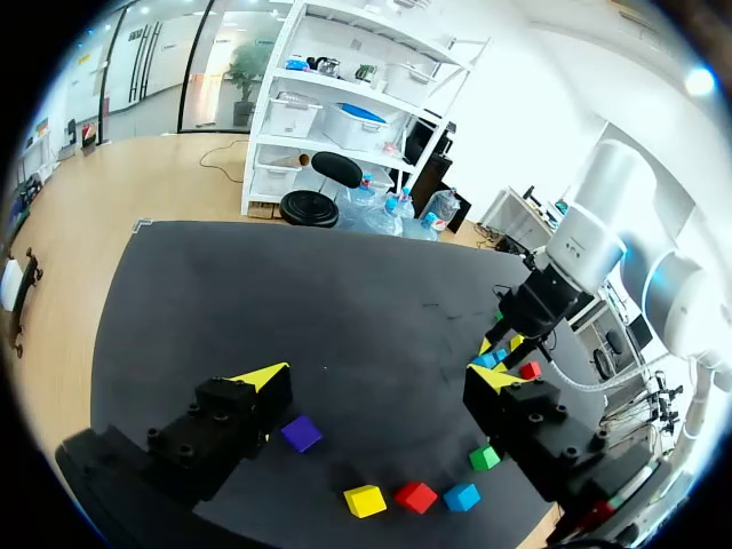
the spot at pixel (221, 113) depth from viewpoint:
204 centimetres
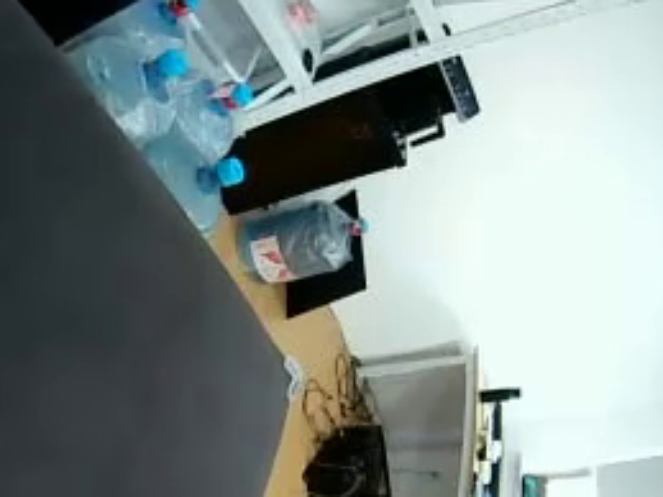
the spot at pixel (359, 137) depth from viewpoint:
170 centimetres
